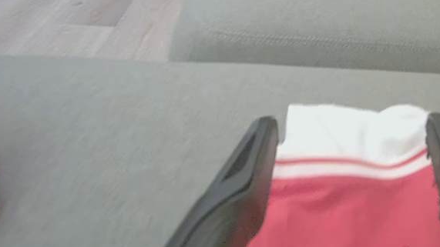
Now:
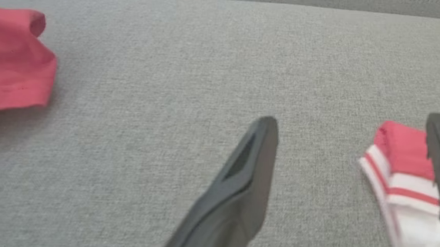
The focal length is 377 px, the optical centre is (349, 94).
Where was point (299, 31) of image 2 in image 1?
[258, 105]
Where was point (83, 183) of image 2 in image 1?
out of view
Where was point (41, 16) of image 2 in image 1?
out of view
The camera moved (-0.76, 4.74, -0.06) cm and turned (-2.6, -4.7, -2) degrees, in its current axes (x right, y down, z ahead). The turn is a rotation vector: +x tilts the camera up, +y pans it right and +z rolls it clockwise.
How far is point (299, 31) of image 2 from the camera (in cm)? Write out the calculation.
Match in image 1: (258, 105)
Lens distortion: small
With the camera's turn undone = (258, 105) rotated by (2.6, 4.7, 2) degrees = (290, 85)
Parallax in y = 85 - 31 = 54 px
Pixels from centre = 85 - 94 = -9 px
Depth = (focal length · move down - pixels from centre · move ahead) / parallax = (377 · 4.74 - (-9) · (-0.06)) / 54 = (1786.98 - 0.54) / 54 = 1786.44 / 54 = 33.1 cm
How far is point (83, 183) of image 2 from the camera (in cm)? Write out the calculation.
Match in image 1: out of view, so can't triangulate
Estimated depth ≈ 18.2 cm
